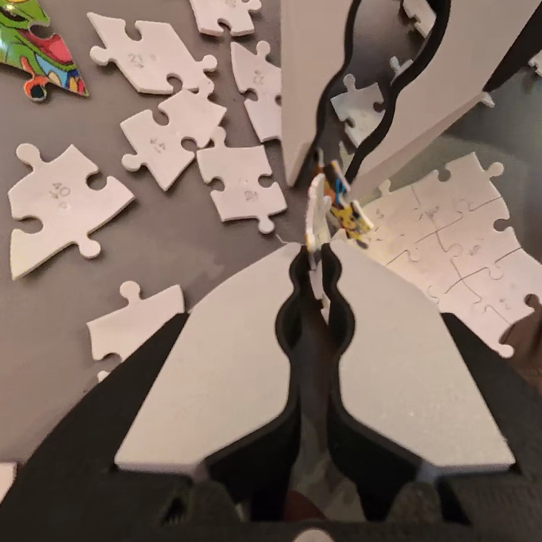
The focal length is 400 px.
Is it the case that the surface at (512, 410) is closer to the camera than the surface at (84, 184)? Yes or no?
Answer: yes
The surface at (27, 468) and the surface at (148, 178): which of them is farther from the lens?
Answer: the surface at (148, 178)
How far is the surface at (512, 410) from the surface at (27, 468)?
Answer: 8.1 cm
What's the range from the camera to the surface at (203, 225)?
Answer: 14.5 cm
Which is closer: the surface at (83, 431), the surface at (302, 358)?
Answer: the surface at (83, 431)
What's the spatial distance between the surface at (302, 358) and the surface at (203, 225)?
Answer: 6.0 cm
